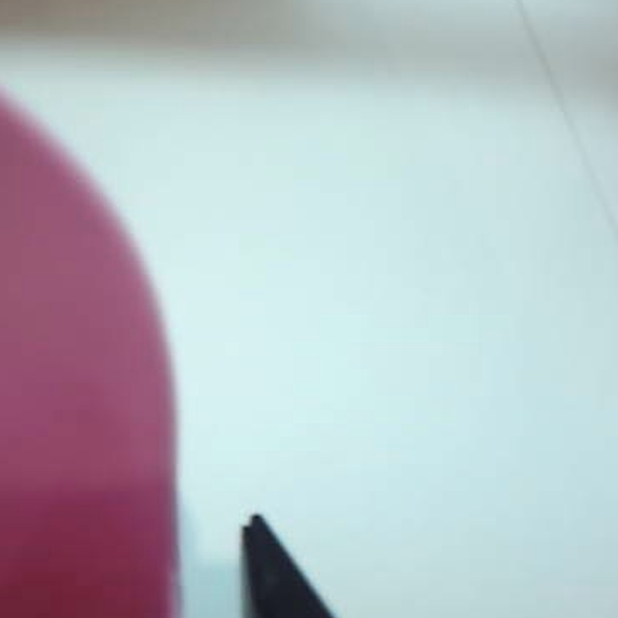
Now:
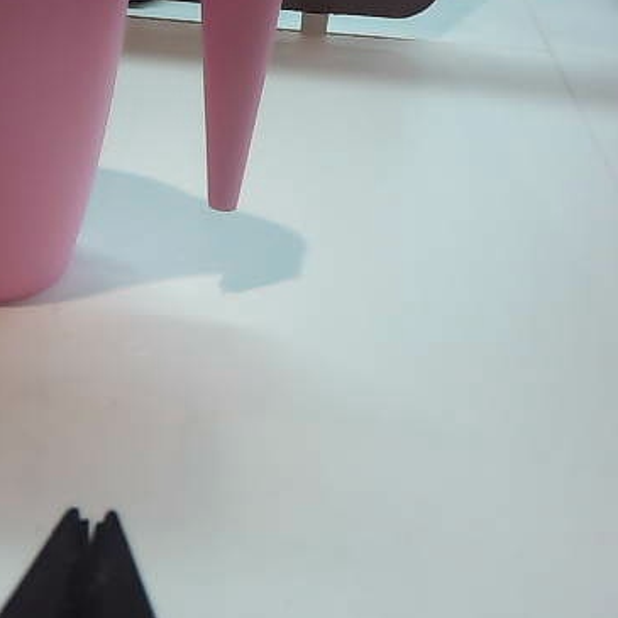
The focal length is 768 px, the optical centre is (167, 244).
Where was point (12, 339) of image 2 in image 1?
out of view
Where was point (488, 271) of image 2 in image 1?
[521, 595]
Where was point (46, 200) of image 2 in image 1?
out of view
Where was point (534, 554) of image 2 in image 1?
out of view
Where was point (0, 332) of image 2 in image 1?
out of view
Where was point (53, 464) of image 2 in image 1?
out of view
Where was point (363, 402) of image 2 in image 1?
out of view
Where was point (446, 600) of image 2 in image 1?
out of view
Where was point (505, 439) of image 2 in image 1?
out of view
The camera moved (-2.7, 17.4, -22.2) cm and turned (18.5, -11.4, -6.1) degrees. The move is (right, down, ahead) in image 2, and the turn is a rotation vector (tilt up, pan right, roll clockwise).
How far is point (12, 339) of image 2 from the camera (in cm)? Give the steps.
Same point in image 1: out of view, so can't triangulate
Estimated depth ≈ 34.0 cm
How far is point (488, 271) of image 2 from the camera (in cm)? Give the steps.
Same point in image 1: (521, 595)
Lens distortion: small
Corrected for the turn = (521, 595) rotated by (-18.5, 11.4, 6.1) degrees = (793, 1119)
Shift in y = 1119 - 271 = 848 px
Pixels from centre = 1119 - 244 = 875 px
Depth = (focal length · move down - pixels from centre · move ahead) / shift = (768 · 17.4 - 875 · (-22.2)) / 848 = (13363.2 - (-19425)) / 848 = 32788.2 / 848 = 38.7 cm
